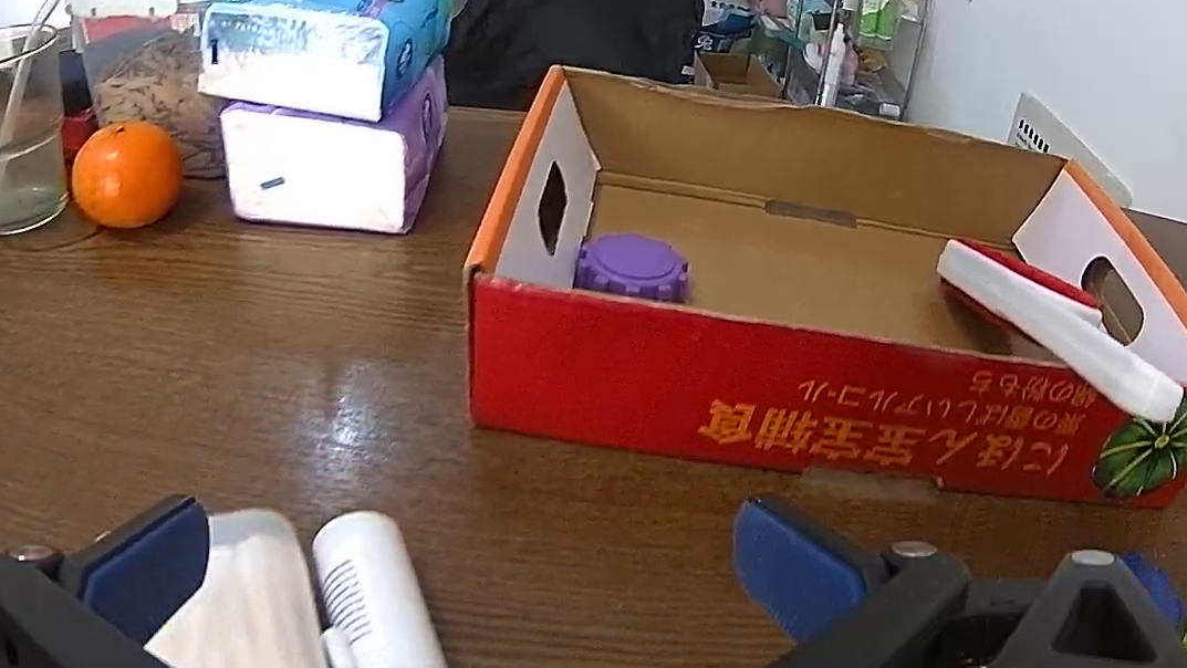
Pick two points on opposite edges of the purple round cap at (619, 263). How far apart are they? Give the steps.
True size ≈ 5.2 cm
Edges: (578, 257), (688, 273)
Apparent size = √((688 − 578)² + (273 − 257)²) = 111 px
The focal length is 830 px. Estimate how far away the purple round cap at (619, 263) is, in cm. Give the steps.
Depth = focal length × true size / apparent size = 830 × 5.2 / 111 = 38.9 cm
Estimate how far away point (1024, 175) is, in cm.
41.0
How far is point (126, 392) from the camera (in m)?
0.319
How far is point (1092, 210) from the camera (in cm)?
36.3
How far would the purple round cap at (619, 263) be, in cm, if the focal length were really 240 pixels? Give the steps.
Depth = focal length × true size / apparent size = 240 × 5.2 / 111 = 11.2 cm
